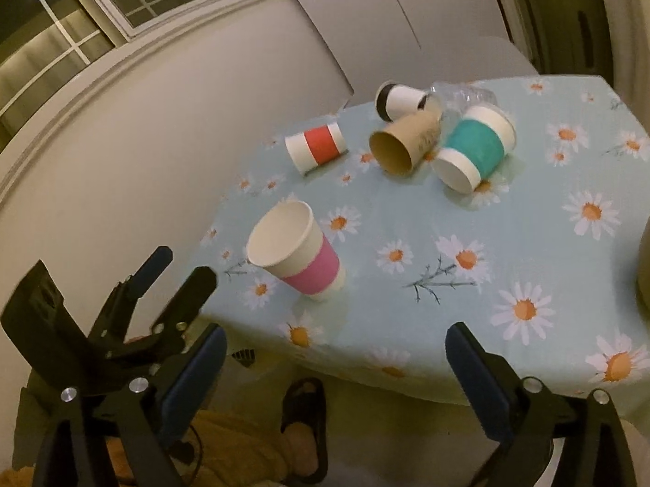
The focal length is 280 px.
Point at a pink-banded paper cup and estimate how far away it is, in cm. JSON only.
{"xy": [315, 265], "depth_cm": 26.0}
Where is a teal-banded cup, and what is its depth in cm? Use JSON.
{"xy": [484, 136], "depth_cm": 24.9}
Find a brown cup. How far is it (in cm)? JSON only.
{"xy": [415, 138], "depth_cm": 32.1}
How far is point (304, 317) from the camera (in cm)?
30.1
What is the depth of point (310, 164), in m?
0.456
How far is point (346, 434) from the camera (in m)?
0.573
